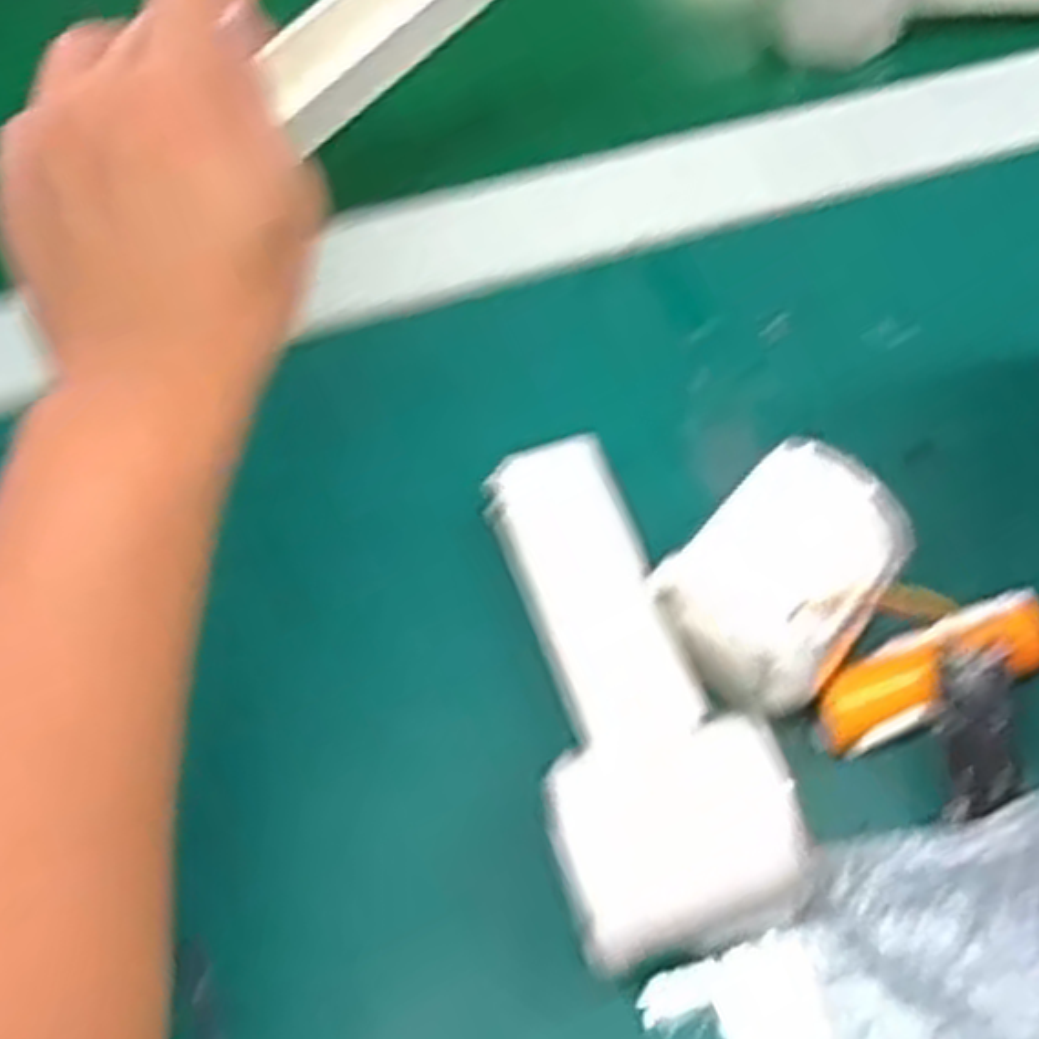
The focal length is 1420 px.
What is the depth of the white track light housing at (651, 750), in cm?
42.2
